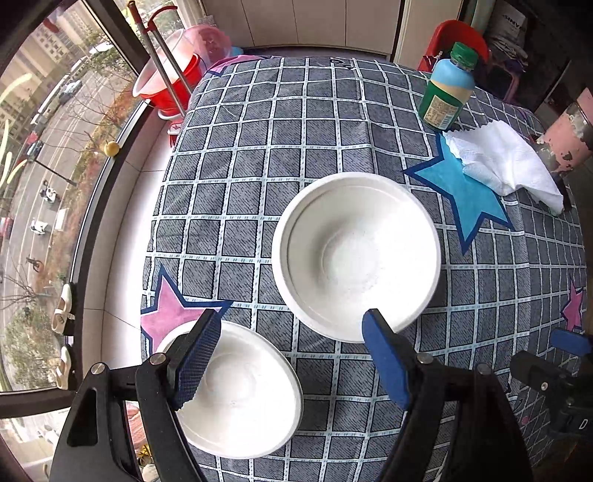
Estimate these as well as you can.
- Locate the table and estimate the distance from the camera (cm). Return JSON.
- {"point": [259, 148], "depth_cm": 26}
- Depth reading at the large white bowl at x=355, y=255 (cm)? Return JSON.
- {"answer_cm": 21}
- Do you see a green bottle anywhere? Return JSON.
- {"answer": true}
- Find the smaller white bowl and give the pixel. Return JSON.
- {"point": [241, 389]}
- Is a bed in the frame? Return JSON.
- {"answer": false}
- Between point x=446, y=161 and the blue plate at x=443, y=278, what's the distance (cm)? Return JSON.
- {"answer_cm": null}
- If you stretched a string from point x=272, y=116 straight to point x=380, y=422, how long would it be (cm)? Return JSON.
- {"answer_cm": 40}
